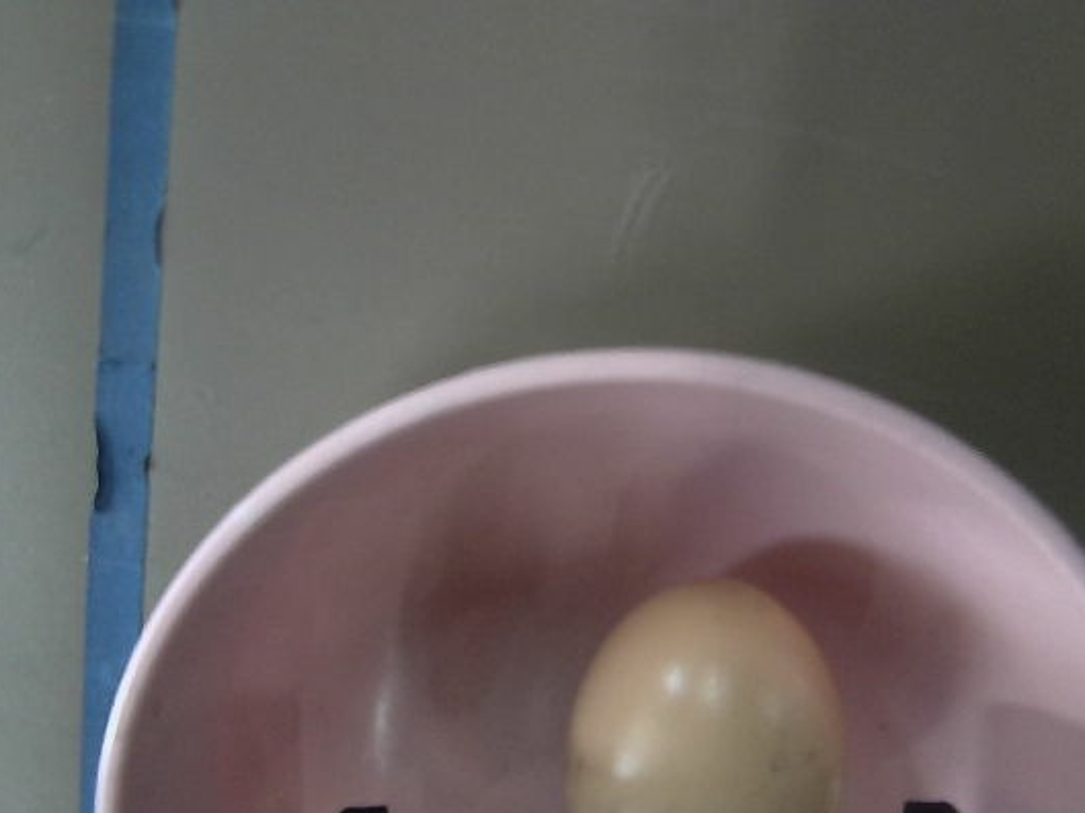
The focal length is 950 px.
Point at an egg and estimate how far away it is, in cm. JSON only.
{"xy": [706, 750], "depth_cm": 12.9}
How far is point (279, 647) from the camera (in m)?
0.14
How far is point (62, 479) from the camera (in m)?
0.17
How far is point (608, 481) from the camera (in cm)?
14.3
